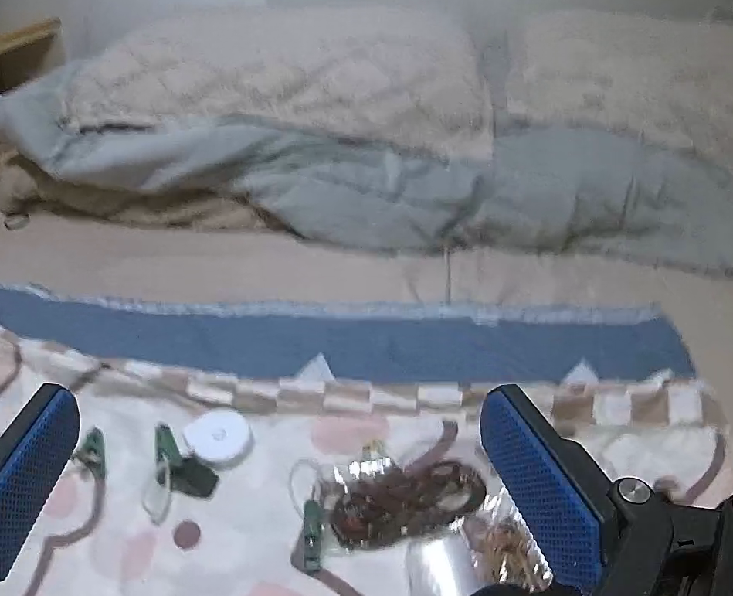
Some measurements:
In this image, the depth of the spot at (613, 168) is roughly 56.8 cm.
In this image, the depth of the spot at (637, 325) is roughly 47.1 cm.
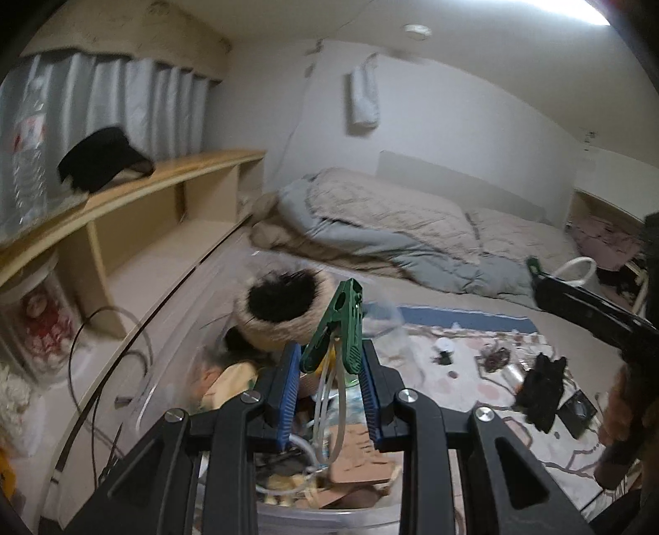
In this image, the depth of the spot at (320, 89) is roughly 101.2 cm.
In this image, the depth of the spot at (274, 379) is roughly 8.8 cm.
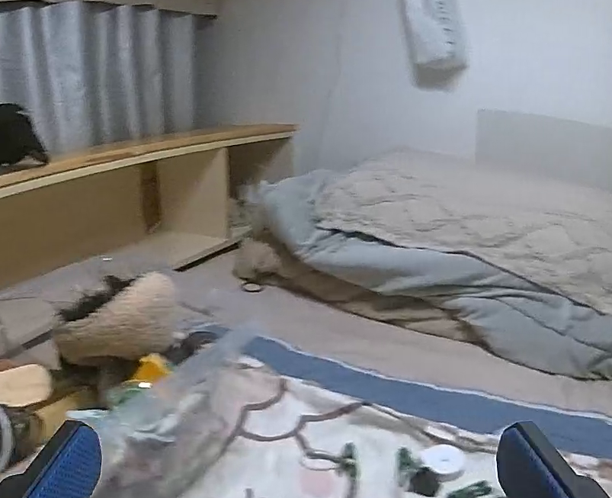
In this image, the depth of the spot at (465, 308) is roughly 81.9 cm.
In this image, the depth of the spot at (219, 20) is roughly 145.4 cm.
